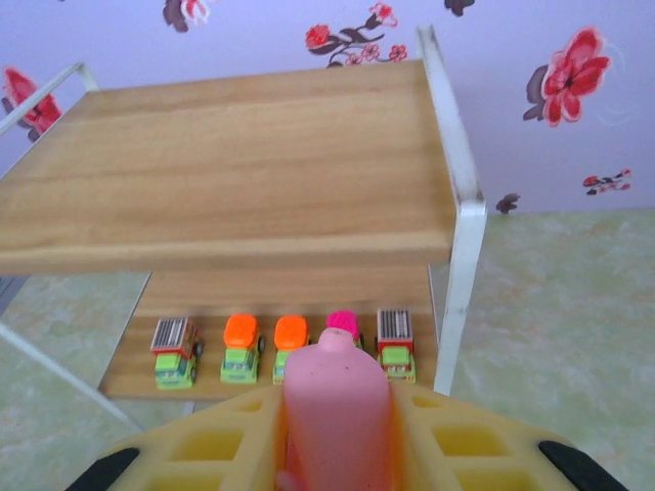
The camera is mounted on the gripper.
**Question:** How far is it from the shelf at column 235, row 174 over to the pink pig at column 336, row 408?
[A] 0.101 meters [B] 0.182 meters [C] 0.056 meters [D] 0.031 meters
**Answer:** [B]

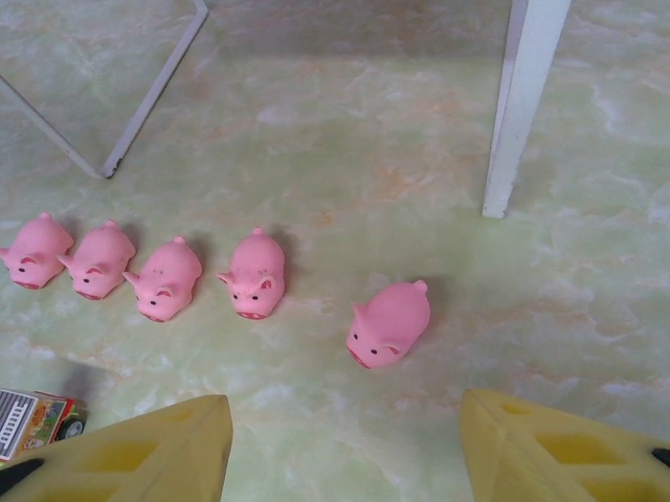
**Question:** How far is it from the table at column 345, row 137 over to the surface at column 585, row 242?
[A] 0.164 meters [B] 0.284 meters
**Answer:** [A]

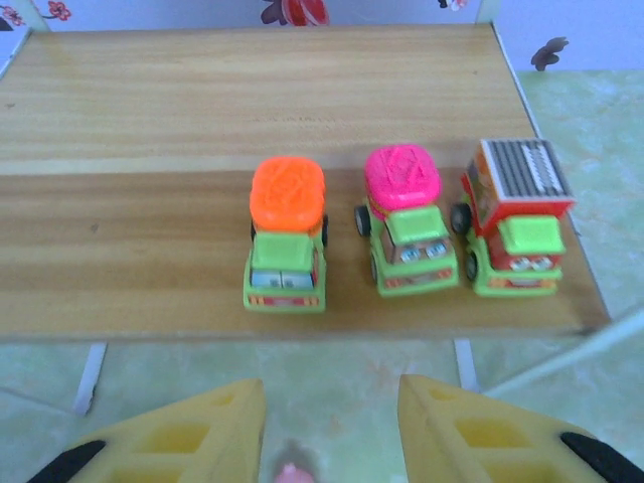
**Question:** How far is it from the surface at column 368, row 272 over to the shelf at column 152, row 253?
[A] 0.089 meters [B] 0.314 meters [C] 0.168 meters
**Answer:** [A]

